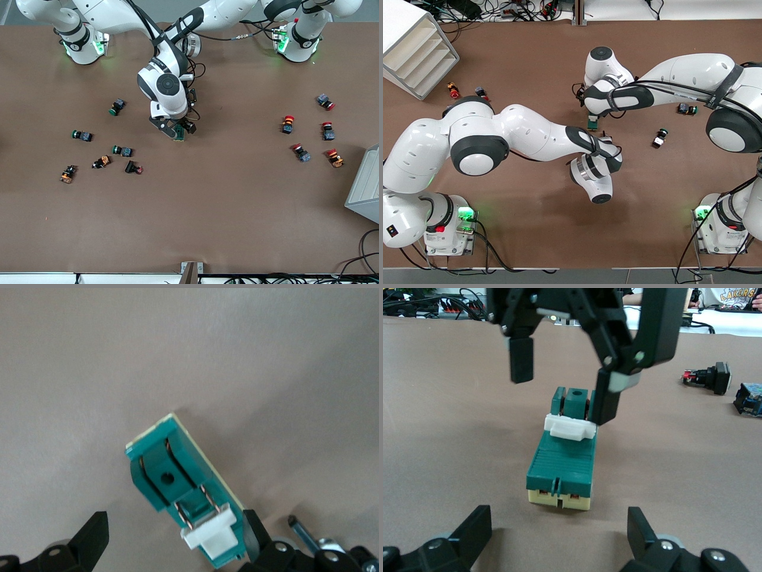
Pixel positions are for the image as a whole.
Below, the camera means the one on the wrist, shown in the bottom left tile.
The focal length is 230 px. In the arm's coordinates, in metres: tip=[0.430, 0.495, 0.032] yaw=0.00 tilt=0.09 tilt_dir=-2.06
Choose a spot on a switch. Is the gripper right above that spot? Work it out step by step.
Switch: at (177, 483)
Where the gripper would land: (175, 514)
Offset right in the picture ≈ 0.004 m
Offset up in the picture ≈ 0.029 m
Picture right, in the arm's axes = (cos(yaw), sin(yaw)) = (cos(0.00), sin(0.00)) = (1.000, 0.000)
Picture up, in the arm's axes = (-sin(yaw), cos(yaw)) = (0.000, 1.000)
Move = offset right × picture right + offset up × picture up = 0.004 × (1.000, 0.000) + 0.029 × (0.000, 1.000) = (0.004, 0.029) m
Goal = tip + move = (0.430, 0.495) + (0.004, 0.029) = (0.434, 0.524) m
Length of the move = √(0.004² + 0.029²) = 0.029 m
Lined up (within 0.02 m)? 0.029 ≥ 0.02, so no
